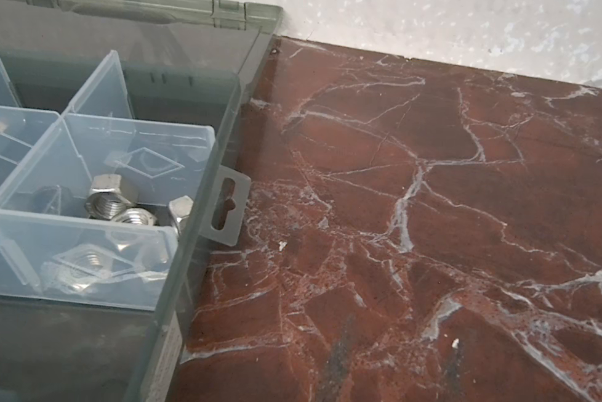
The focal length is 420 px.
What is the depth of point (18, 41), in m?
0.354
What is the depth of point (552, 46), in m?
0.404
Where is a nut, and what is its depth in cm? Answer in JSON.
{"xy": [113, 195], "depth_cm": 21.8}
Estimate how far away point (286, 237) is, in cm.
23.8
